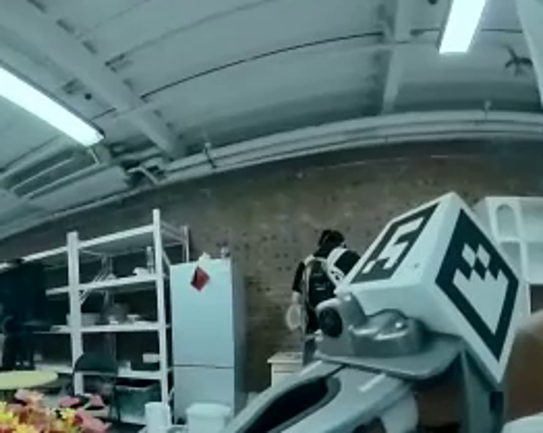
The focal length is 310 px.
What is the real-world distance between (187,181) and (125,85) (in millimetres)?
1216

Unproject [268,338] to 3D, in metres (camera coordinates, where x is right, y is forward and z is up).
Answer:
(0.022, 2.788, -1.073)

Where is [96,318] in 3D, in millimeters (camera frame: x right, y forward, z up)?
(-1666, 2627, -935)

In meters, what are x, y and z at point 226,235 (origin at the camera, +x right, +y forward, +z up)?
(-0.416, 3.115, -0.171)

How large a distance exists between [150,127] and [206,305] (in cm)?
157.2

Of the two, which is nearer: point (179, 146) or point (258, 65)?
point (258, 65)

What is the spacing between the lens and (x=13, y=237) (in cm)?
350.1

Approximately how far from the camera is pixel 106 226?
332.5cm

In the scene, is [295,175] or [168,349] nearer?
[168,349]

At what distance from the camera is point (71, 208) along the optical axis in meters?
3.404

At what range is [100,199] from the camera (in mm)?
3348

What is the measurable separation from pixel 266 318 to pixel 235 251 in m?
0.688

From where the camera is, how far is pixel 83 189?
122.57 inches

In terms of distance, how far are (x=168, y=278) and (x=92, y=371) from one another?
108.5 centimetres

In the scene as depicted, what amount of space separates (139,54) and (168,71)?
0.282 meters

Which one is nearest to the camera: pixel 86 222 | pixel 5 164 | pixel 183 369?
pixel 183 369

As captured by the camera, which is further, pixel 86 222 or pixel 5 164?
pixel 86 222

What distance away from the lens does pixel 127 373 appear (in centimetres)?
224.0

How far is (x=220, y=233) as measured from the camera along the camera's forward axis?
312.9cm

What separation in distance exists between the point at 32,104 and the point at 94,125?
0.511m

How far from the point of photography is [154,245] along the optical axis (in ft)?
9.002

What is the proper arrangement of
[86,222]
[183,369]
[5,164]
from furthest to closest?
[86,222], [5,164], [183,369]

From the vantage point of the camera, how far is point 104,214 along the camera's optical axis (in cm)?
337.6
